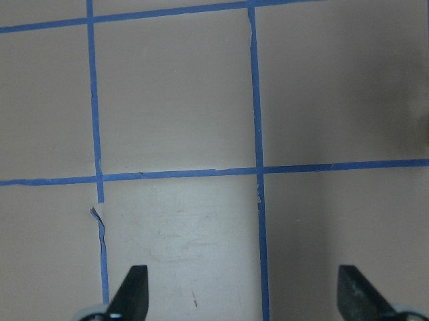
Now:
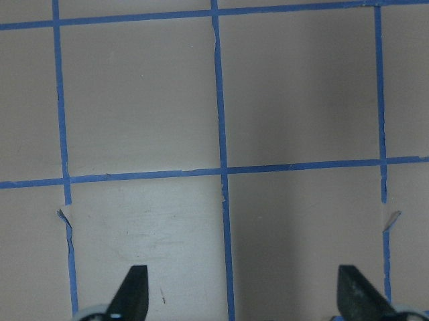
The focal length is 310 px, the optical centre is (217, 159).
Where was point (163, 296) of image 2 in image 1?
[195, 299]
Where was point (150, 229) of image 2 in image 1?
[182, 229]
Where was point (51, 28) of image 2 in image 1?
[85, 25]
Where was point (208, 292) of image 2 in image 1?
[242, 297]
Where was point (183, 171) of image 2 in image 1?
[216, 170]
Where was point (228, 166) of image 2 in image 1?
[264, 165]
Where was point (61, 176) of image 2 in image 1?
[94, 174]
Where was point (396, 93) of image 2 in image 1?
out of view
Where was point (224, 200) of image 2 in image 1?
[259, 201]
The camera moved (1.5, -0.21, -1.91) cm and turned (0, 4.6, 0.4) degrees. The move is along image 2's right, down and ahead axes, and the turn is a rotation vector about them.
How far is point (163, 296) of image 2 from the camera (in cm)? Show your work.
Match in image 1: (195, 299)
Lens distortion: small
Corrected for the turn = (195, 299) rotated by (0, -4.6, -0.4) degrees = (171, 300)
Disparity in x = 171 − 163 = 8 px, too small to triangulate
Depth ≈ 47.6 cm
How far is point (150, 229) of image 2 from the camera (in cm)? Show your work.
Match in image 1: (182, 229)
Lens distortion: small
Corrected for the turn = (182, 229) rotated by (0, -4.6, -0.4) degrees = (157, 230)
Disparity in x = 157 − 150 = 7 px, too small to triangulate
Depth ≈ 47.3 cm
